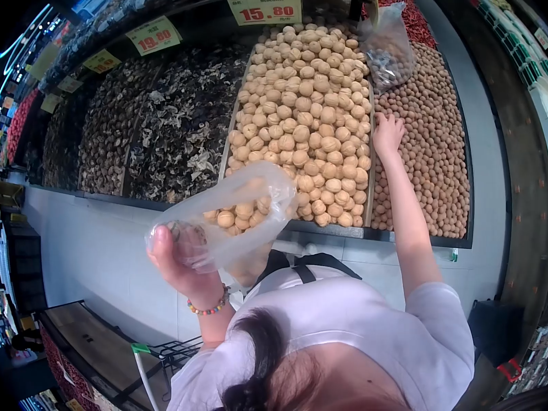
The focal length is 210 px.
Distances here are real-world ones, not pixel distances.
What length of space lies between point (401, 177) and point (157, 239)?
1.453 feet

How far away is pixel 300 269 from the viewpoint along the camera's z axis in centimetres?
47.1

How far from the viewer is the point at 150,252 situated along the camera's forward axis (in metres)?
0.18

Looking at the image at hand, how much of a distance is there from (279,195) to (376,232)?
12.06 inches

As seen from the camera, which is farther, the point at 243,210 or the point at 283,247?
the point at 283,247

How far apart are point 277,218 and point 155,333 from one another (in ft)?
5.70

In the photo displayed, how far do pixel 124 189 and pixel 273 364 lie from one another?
0.76 metres

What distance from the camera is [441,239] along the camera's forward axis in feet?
1.52

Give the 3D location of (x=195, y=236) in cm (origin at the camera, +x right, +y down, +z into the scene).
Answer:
(-8.3, 3.2, 21.0)

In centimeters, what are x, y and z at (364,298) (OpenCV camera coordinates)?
(11.7, 12.0, 23.7)

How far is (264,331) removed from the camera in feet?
0.62

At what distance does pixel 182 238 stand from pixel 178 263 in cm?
2.6

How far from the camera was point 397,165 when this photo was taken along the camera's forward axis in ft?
1.31

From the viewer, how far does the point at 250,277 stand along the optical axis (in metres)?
0.40

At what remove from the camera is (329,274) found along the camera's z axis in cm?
45.7

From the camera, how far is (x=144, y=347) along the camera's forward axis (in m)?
0.53

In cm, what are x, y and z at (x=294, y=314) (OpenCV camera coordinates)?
(2.5, 13.6, 23.7)

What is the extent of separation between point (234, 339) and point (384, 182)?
1.564 ft

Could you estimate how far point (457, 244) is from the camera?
0.45 metres
